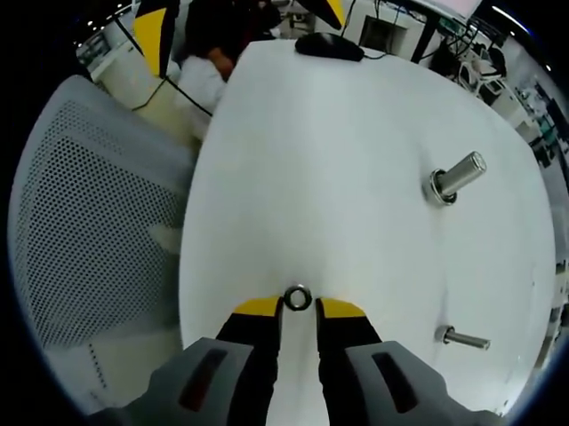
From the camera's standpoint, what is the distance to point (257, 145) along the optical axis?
16.1 centimetres

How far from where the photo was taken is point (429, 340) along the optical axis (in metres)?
0.109

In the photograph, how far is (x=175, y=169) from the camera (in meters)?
0.148

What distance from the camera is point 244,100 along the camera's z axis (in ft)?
0.593

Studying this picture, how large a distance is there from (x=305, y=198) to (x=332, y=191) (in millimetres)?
23

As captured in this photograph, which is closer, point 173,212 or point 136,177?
point 136,177

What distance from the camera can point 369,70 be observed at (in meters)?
0.206

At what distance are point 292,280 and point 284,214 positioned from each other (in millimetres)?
50

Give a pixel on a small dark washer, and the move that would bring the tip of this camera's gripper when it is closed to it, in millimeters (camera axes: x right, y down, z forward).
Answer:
(298, 299), offset (1, -4, -1)

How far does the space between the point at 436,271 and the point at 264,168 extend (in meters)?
0.178

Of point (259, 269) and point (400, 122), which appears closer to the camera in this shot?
point (259, 269)

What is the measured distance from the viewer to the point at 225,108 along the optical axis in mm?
178

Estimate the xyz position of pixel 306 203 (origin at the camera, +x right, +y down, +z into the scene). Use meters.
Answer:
(0.012, -0.011, 0.145)

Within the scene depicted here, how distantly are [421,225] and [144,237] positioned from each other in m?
0.244

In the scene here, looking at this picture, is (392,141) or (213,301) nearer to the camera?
(213,301)

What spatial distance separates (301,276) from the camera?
130 mm

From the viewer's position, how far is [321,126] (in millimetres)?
167

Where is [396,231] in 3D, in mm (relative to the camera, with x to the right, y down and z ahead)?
(86, 11, 138)
